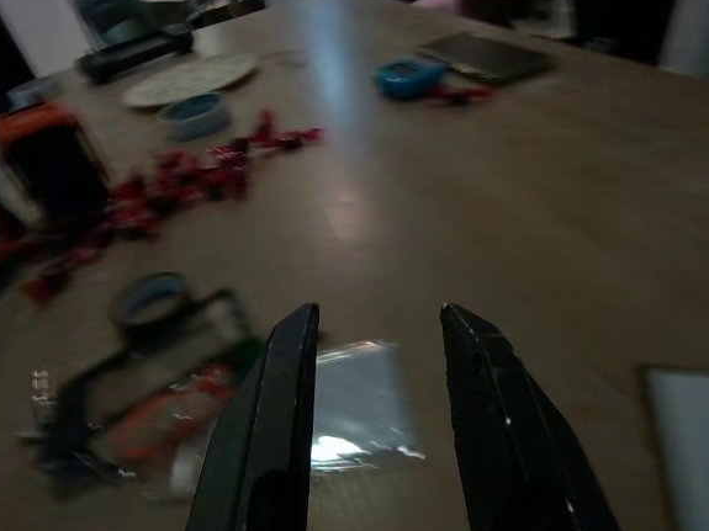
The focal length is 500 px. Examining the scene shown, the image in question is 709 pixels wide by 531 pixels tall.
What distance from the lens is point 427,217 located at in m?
0.329

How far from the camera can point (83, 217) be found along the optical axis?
1.361 feet

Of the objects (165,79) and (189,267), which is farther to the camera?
(165,79)

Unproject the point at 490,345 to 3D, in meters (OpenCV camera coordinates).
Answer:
(0.025, 0.015, 0.092)

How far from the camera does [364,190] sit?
14.69 inches

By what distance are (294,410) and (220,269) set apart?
0.881ft

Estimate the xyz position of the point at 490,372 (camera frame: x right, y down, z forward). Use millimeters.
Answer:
(23, 18, 87)

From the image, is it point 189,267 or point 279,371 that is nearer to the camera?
point 279,371

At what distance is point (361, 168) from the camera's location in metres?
0.401

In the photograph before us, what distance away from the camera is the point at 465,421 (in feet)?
0.320

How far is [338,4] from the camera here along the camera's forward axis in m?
0.913

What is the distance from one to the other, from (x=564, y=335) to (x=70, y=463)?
0.777ft

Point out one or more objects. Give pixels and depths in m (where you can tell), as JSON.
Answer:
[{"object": "keys", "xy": [41, 391], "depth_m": 0.274}, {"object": "clear plastic sleeve", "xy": [363, 401]}]

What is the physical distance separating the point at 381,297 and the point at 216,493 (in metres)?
0.215

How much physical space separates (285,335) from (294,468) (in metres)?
0.029

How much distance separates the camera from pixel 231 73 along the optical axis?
26.80 inches

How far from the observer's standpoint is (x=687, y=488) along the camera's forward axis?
0.558 ft

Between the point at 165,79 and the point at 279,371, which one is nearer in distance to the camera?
the point at 279,371
